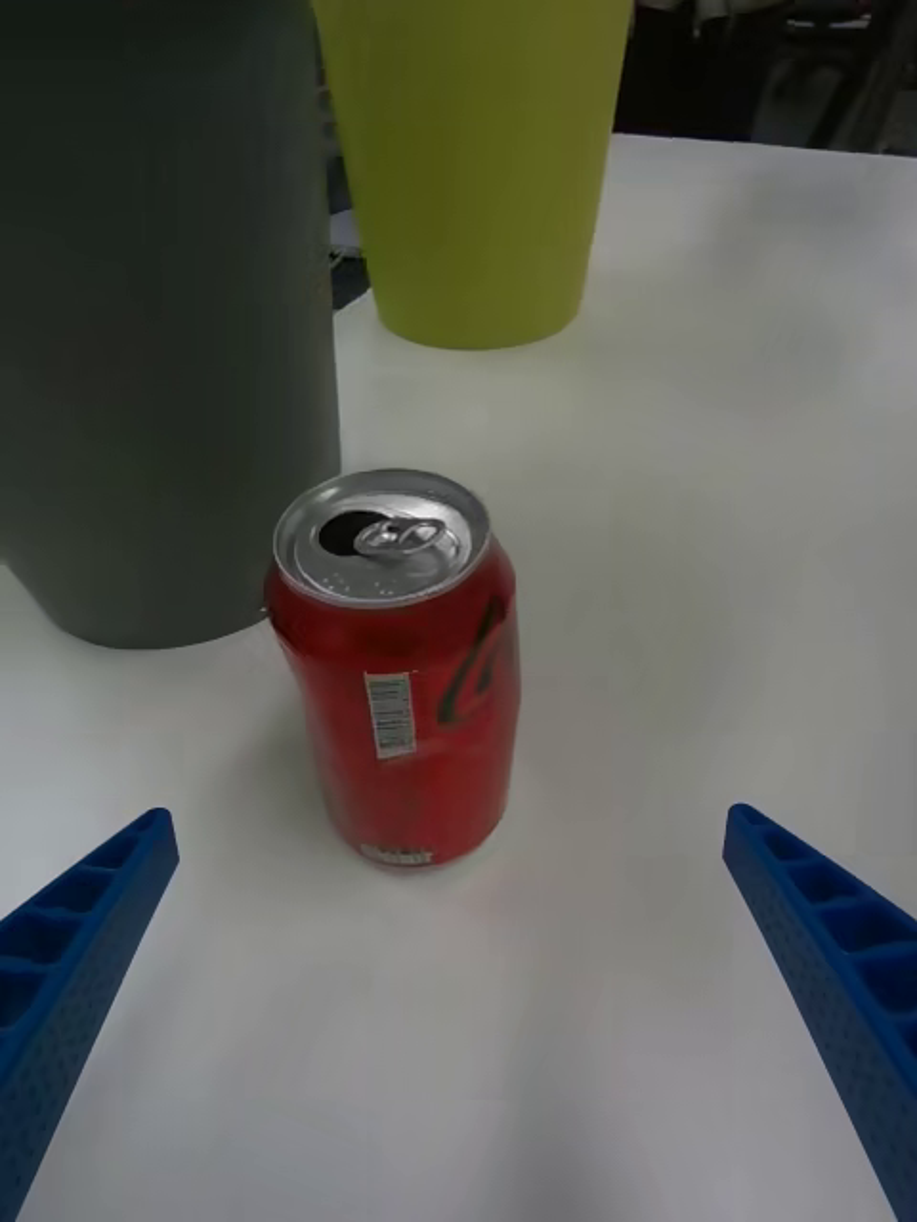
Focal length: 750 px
The can is roughly 6.0 centimetres across.
